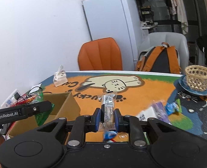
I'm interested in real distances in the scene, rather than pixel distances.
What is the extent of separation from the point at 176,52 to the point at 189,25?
250.8 cm

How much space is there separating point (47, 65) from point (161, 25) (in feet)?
9.633

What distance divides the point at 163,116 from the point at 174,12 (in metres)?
2.393

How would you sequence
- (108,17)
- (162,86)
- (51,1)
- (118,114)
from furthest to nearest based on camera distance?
1. (108,17)
2. (51,1)
3. (162,86)
4. (118,114)

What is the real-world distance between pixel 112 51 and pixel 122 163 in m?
1.149

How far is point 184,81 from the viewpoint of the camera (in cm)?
35.5

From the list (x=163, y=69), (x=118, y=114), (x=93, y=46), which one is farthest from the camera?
(x=93, y=46)

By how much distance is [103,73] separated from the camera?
0.668 m

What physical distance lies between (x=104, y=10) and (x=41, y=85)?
971 mm

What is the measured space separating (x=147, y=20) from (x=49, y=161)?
3301 mm

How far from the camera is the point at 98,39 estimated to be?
1.215 m

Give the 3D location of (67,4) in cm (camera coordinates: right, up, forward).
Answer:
(-39.6, 86.1, 96.2)

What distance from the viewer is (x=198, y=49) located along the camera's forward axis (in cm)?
116.2

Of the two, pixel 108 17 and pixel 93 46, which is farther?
pixel 93 46

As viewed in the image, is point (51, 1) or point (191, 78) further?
point (51, 1)

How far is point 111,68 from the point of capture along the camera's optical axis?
1.199 m

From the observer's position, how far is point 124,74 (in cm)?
59.2

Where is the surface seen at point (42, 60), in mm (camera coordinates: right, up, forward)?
(-534, 201, 865)

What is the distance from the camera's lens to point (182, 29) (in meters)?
1.765

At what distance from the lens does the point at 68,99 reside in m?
0.316

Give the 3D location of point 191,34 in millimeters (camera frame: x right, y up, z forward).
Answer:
(2320, 1303, 2089)

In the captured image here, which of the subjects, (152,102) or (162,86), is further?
(162,86)

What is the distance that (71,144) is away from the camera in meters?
0.055
